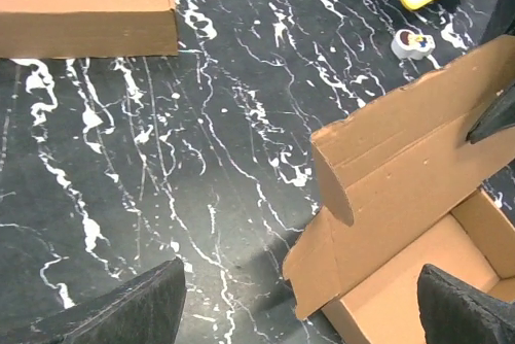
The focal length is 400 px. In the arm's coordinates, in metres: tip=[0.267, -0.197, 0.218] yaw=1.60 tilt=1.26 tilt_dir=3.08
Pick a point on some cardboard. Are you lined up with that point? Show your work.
Cardboard: pixel (38, 13)
Spot straight below the gripper: (236, 333)
Gap right in the picture ~ -0.188 m
Gap up in the picture ~ 0.249 m
Picture right, in the arm's axes = (cos(yaw), sin(yaw)) = (cos(1.60), sin(1.60)) = (-0.029, 1.000)
Picture up, in the arm's axes = (-sin(yaw), cos(yaw)) = (-1.000, -0.029)
Move = gap right * picture right + gap up * picture up = -0.188 * (-0.029, 1.000) + 0.249 * (-1.000, -0.029) = (-0.244, -0.195) m
New position = tip + move = (0.267, -0.197) + (-0.244, -0.195) = (0.023, -0.392) m
Length of the move = sqrt((-0.244)**2 + (-0.195)**2) = 0.312 m
Lined up (within 0.02 m)? 0.312 >= 0.02, so no
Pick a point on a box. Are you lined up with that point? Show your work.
Box: pixel (401, 173)
Spot straight below the gripper: (236, 333)
Gap right in the picture ~ 0.097 m
Gap up in the picture ~ 0.099 m
Picture right, in the arm's axes = (cos(yaw), sin(yaw)) = (cos(1.60), sin(1.60)) = (-0.029, 1.000)
Picture up, in the arm's axes = (-sin(yaw), cos(yaw)) = (-1.000, -0.029)
Move = gap right * picture right + gap up * picture up = 0.097 * (-0.029, 1.000) + 0.099 * (-1.000, -0.029) = (-0.102, 0.094) m
New position = tip + move = (0.267, -0.197) + (-0.102, 0.094) = (0.165, -0.103) m
Length of the move = sqrt((-0.102)**2 + 0.094**2) = 0.139 m
Lined up (within 0.02 m)? 0.139 >= 0.02, so no
